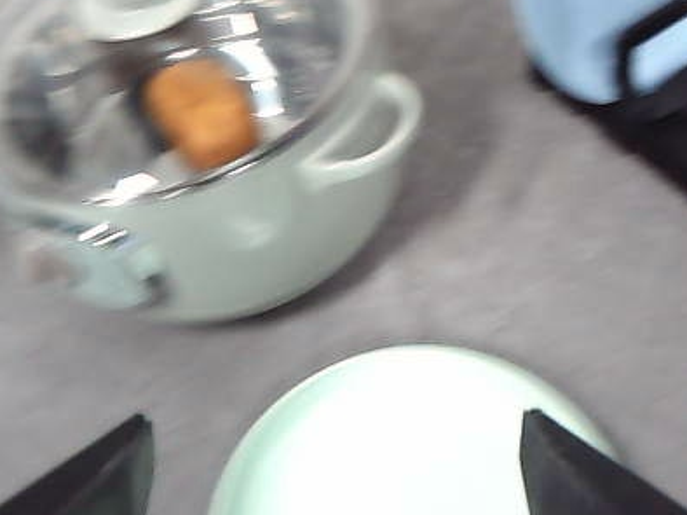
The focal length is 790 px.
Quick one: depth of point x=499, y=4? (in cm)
approx. 61.0 centimetres

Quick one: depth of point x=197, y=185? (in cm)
approx. 37.0 centimetres

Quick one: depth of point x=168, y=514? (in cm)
approx. 42.4 centimetres

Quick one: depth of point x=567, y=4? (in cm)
approx. 48.0 centimetres

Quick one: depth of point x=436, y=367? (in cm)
approx. 42.6 centimetres

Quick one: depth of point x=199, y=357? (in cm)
approx. 47.7 centimetres

